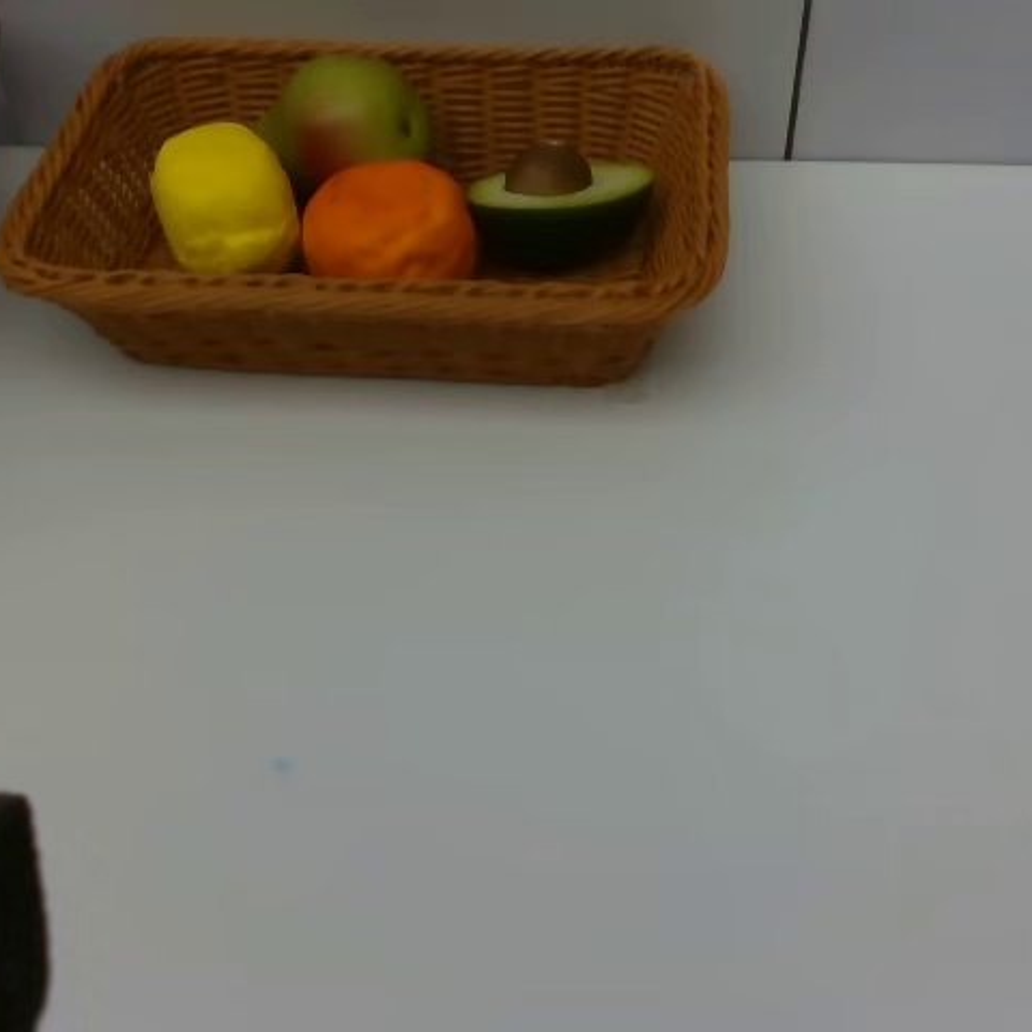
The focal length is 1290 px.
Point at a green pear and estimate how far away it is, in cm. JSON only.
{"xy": [347, 112], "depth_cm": 56.7}
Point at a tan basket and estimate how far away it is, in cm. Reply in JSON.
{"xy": [80, 241], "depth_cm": 57.0}
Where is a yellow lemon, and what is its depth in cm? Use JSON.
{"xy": [218, 183], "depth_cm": 54.7}
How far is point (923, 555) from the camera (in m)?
0.49
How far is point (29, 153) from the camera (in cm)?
69.1
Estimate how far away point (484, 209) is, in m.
0.57
